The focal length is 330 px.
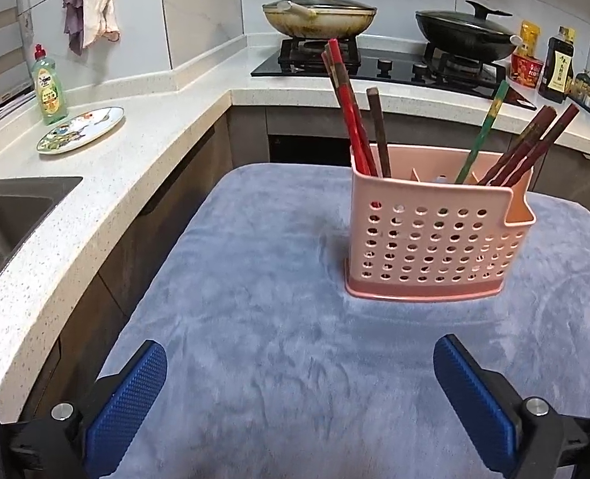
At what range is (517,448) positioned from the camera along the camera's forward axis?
0.175 ft

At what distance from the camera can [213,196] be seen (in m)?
0.491

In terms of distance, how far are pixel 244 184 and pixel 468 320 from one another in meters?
0.371

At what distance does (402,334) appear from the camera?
30.0cm

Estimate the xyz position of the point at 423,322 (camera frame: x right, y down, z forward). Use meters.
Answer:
(0.129, 0.083, 0.308)

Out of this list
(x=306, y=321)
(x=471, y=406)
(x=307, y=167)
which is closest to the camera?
(x=471, y=406)

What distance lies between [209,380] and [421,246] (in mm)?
226

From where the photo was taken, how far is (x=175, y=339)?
0.307 meters

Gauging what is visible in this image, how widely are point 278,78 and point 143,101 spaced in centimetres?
32.7

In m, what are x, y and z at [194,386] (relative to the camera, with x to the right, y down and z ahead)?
(-0.091, 0.133, 0.268)

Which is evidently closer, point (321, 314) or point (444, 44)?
point (321, 314)

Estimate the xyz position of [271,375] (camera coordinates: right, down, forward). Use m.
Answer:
(-0.021, 0.121, 0.277)

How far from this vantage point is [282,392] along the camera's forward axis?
10.43 inches

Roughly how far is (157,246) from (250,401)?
1.070 ft

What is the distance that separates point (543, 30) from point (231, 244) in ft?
4.586

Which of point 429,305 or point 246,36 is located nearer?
point 429,305

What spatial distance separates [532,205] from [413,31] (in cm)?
89.2

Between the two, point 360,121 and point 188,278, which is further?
point 188,278

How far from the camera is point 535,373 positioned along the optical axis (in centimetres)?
24.4

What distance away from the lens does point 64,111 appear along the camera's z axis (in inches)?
26.54

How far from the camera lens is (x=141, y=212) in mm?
427

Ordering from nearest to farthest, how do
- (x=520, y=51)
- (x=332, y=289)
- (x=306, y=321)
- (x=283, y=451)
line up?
1. (x=283, y=451)
2. (x=306, y=321)
3. (x=332, y=289)
4. (x=520, y=51)

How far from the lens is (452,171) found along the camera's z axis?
0.291m
